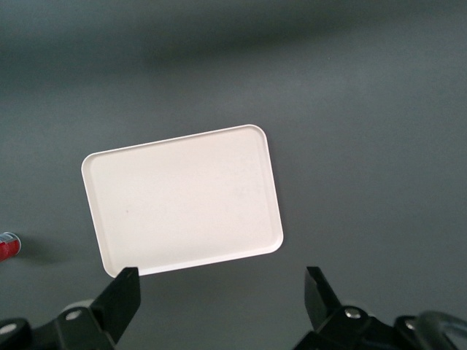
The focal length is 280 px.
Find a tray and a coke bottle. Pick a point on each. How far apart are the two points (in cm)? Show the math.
Tray: pixel (103, 164), depth ≈ 57.3 cm
Coke bottle: pixel (9, 245), depth ≈ 56.0 cm
Gap in the image plane ≈ 24.6 cm
Depth gap = 57.3 - 56.0 = 1.3 cm
Straight-line distance = √(gap in the image plane² + depth gap²) = √(24.6² + 1.3²) = 24.6 cm
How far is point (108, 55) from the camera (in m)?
0.556
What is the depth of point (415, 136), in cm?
58.2
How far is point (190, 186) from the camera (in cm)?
58.0
